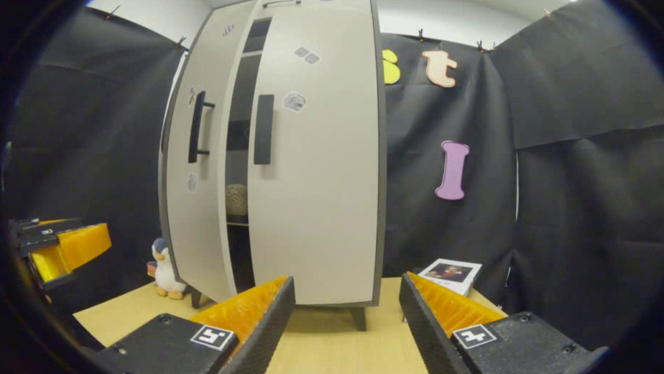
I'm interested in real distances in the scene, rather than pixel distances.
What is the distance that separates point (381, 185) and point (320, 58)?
0.321 m

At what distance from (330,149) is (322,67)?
193 mm

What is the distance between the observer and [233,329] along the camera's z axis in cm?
8.0

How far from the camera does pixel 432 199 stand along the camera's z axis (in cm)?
98.0

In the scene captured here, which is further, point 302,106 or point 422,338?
point 302,106

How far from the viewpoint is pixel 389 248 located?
1.001 m

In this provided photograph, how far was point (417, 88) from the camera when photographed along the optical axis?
99.4cm

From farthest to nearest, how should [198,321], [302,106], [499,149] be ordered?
[499,149]
[302,106]
[198,321]

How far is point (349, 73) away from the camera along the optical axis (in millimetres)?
417

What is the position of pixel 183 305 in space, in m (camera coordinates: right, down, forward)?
(-0.451, 0.397, 0.494)

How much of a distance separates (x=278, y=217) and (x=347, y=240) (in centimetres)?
13.8

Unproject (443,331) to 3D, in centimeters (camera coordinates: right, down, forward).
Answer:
(4.8, 7.2, 7.3)

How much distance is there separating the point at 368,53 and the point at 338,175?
0.319m

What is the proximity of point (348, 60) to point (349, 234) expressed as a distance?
1.315 feet

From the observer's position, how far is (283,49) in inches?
15.43

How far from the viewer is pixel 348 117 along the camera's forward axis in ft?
1.375

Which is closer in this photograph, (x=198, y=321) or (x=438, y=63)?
(x=198, y=321)

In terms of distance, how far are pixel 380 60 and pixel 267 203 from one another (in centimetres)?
41.8

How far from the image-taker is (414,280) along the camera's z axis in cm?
13.0

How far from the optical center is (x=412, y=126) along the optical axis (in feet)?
3.236

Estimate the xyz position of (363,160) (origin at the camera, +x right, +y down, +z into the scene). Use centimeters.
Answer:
(6.0, -5.6, 43.0)

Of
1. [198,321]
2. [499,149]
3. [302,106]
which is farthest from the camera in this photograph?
[499,149]

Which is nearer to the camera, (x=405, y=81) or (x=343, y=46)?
(x=343, y=46)
